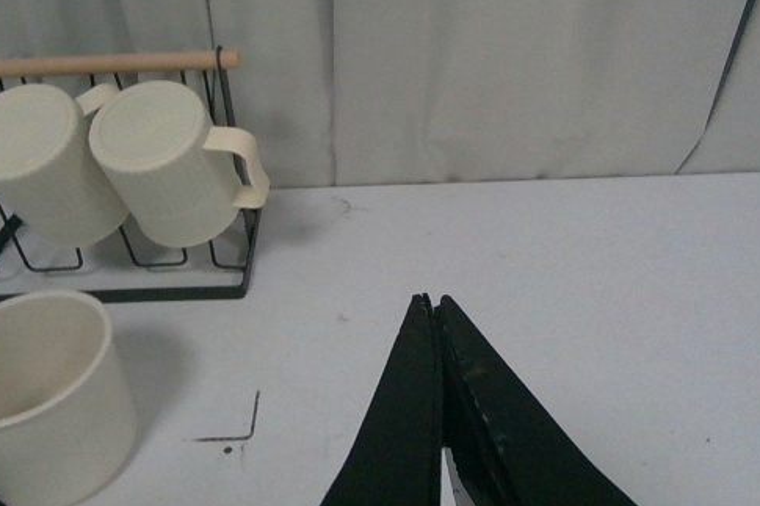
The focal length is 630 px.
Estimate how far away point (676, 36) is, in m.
0.503
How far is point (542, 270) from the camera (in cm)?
50.1
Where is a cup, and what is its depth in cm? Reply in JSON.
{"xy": [159, 148], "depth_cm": 38.2}
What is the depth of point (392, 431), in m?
0.069
